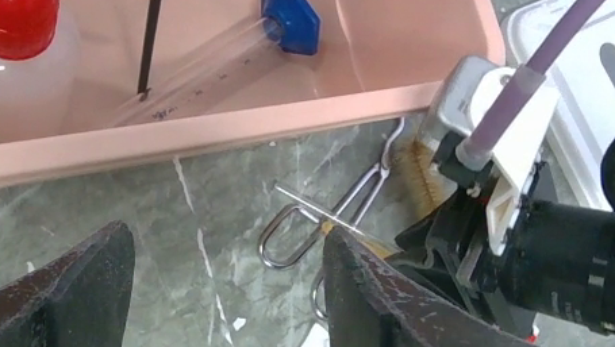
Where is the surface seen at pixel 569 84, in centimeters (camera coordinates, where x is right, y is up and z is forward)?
(22.9, 7.9, 53.3)

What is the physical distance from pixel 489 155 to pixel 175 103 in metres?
0.20

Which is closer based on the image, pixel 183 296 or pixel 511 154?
pixel 511 154

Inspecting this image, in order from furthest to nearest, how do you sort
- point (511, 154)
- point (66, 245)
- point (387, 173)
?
point (387, 173) → point (66, 245) → point (511, 154)

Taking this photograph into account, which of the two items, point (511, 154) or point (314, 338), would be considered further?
point (314, 338)

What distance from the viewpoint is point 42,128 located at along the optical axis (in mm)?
274

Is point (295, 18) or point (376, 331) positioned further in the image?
point (295, 18)

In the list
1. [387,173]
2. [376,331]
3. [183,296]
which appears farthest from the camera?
[387,173]

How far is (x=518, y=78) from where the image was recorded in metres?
0.23

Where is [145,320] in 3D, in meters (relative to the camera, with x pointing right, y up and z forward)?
(-0.096, -0.086, 0.336)

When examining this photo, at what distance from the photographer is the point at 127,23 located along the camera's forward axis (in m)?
0.37

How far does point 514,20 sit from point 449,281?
0.32m

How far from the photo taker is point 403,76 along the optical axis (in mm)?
353

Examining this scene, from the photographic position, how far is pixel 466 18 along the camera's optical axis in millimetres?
313

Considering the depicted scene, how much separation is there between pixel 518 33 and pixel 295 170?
0.836 feet

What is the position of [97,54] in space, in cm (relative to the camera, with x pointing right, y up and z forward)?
(-13.2, 7.5, 35.5)

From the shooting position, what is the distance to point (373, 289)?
0.330 feet

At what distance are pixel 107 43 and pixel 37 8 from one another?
157 millimetres

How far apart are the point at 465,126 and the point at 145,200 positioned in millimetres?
198

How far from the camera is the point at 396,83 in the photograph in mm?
357

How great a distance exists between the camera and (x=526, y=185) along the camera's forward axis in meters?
0.29

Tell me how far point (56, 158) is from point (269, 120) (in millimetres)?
85

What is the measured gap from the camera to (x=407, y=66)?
1.148ft
